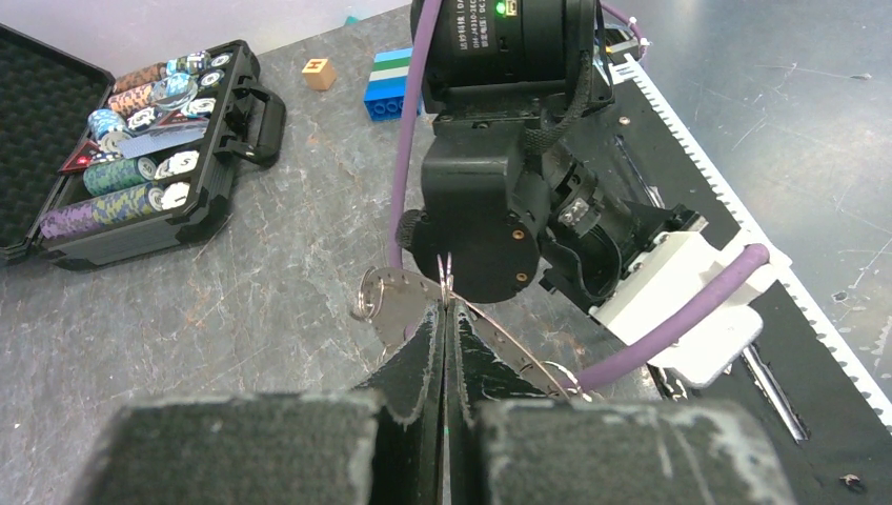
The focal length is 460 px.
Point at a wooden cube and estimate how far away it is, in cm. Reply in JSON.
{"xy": [319, 73], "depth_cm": 61.4}
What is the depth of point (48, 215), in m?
0.50
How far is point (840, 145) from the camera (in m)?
0.41
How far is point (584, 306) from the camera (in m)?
0.25
